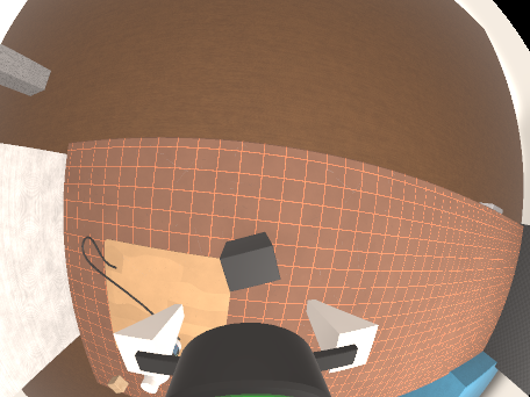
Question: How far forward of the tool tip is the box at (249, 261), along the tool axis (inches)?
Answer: Around 3.8 inches forward.

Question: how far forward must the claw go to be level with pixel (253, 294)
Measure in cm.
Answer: About 19.8 centimetres, forward only.

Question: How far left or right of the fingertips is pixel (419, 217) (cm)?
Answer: It comes to 38.8 centimetres to the right.

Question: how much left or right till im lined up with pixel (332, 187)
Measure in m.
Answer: Should be 0.159 metres to the right.

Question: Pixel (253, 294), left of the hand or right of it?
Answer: Right, judging by the image.

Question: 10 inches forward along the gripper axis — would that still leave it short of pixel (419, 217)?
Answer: No.

